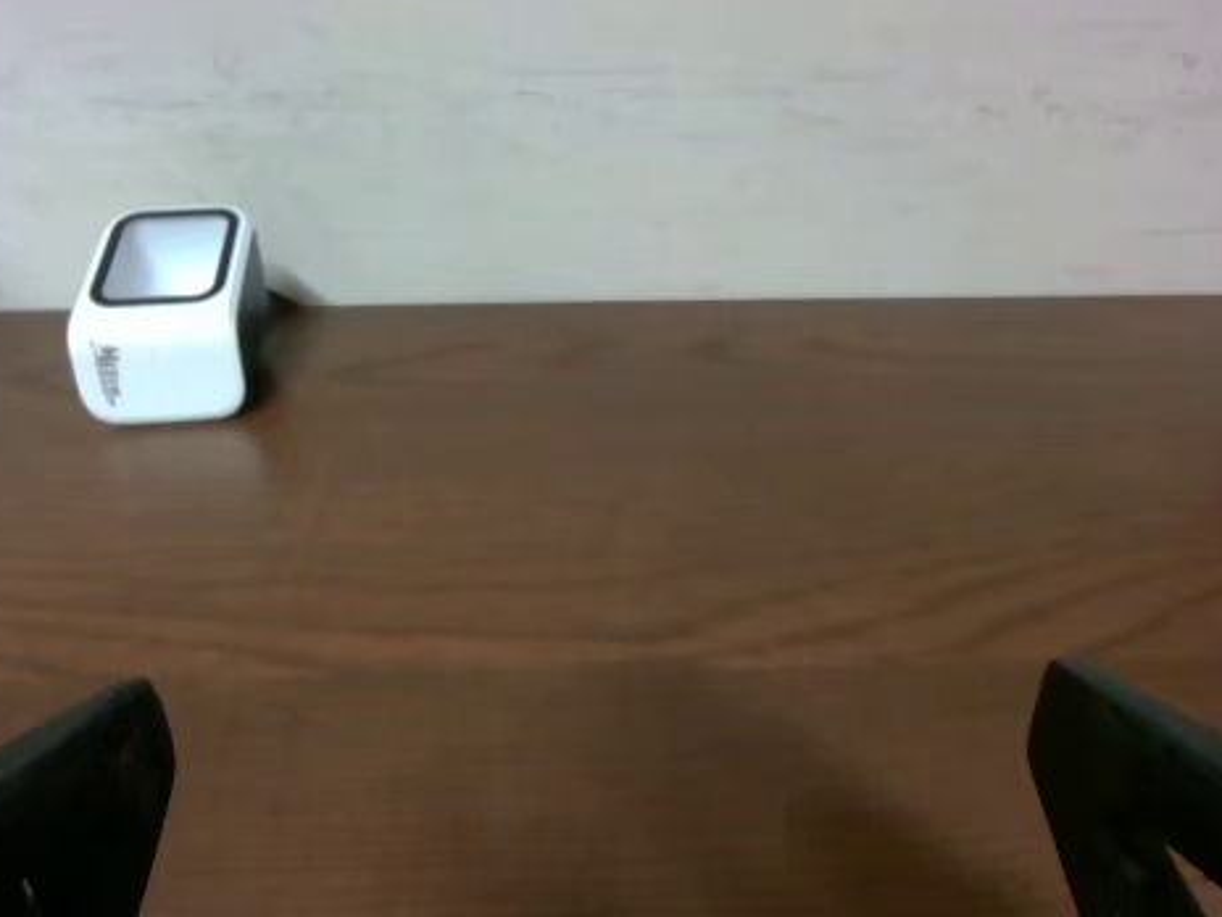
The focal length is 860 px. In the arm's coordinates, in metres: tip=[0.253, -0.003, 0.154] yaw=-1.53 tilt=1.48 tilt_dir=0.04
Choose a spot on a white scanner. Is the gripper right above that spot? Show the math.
White scanner: pixel (161, 314)
Where the gripper would land: below the picture
Error right in the picture ≈ -0.226 m
Error up in the picture ≈ 0.356 m
Picture right, in the arm's axes = (cos(yaw), sin(yaw)) = (cos(-1.53), sin(-1.53)) = (0.041, -0.999)
Picture up, in the arm's axes = (-sin(yaw), cos(yaw)) = (0.999, 0.041)
Move = error right × picture right + error up × picture up = -0.226 × (0.041, -0.999) + 0.356 × (0.999, 0.041) = (0.346, 0.240) m
Target = tip + move = (0.253, -0.003) + (0.346, 0.240) = (0.599, 0.237) m
Length of the move = √(0.346² + 0.240²) = 0.421 m
Lined up (within 0.02 m)? 0.421 ≥ 0.02, so no
